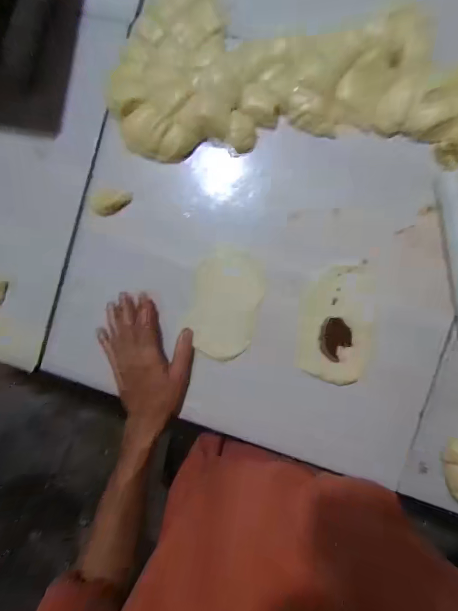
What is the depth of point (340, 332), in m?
0.402
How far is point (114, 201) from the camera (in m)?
0.435
